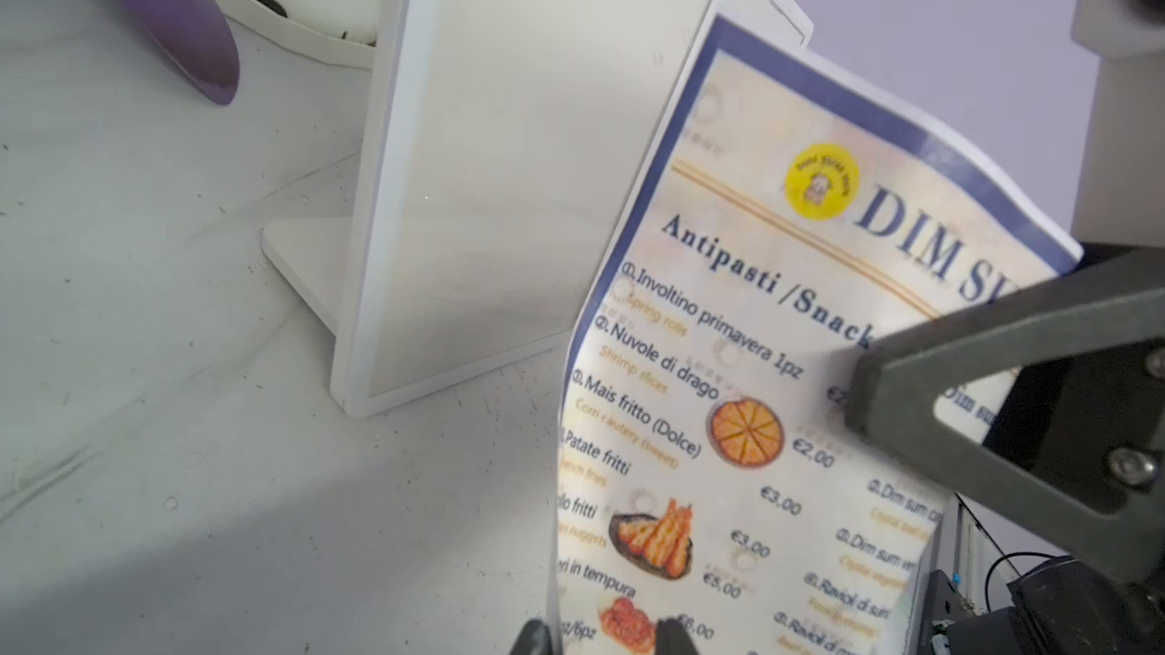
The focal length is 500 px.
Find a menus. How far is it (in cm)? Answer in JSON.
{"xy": [821, 220], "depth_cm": 9.0}
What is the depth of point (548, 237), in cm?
25.1
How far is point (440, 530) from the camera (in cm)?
21.4
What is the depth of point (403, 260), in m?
0.184
